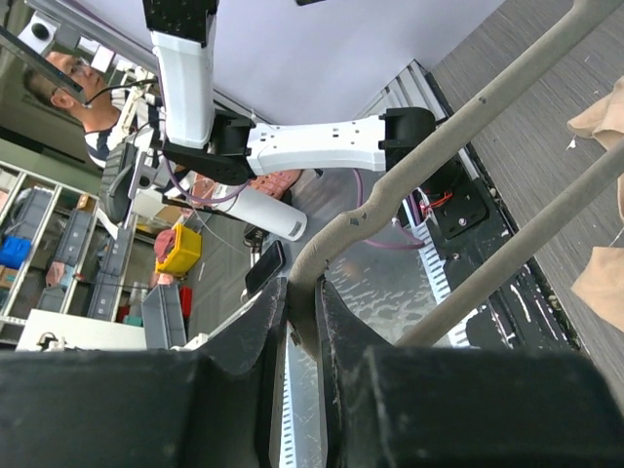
estimated 3D distance, the point at column 489, row 158 to the point at column 463, row 255 (cm) = 15.0
the point at column 97, row 305 camera depth (cm) = 347.1
less depth (the point at column 290, row 140 vs the point at column 332, row 54) = point at column 290, row 140
Euclidean distance the point at column 364, row 92 to the point at column 290, row 140 (cm) = 36.2
